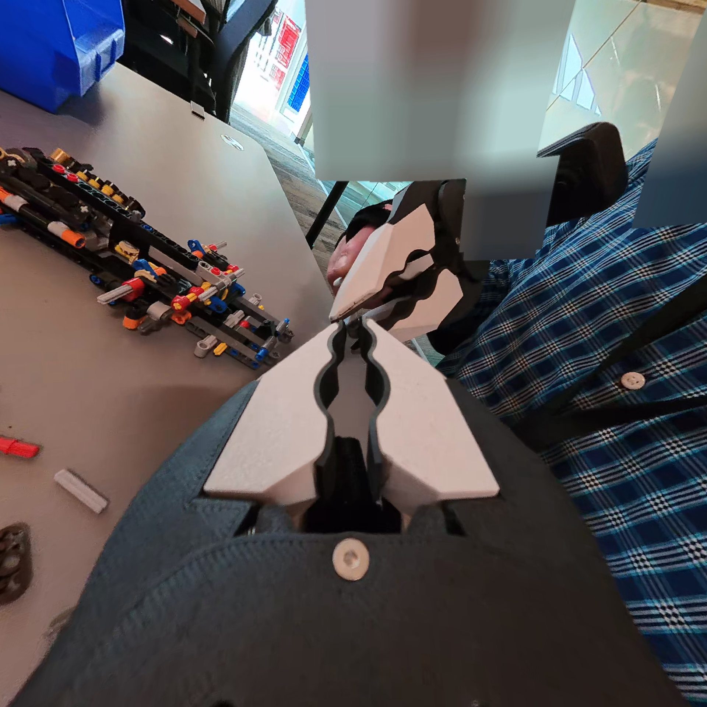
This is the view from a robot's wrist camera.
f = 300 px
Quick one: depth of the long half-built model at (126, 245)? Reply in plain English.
That's 20 cm.

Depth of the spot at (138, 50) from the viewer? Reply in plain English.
About 132 cm.

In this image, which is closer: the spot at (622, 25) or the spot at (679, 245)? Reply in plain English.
Looks like the spot at (679, 245).

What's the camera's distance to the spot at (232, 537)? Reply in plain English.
Somewhere near 6 cm.

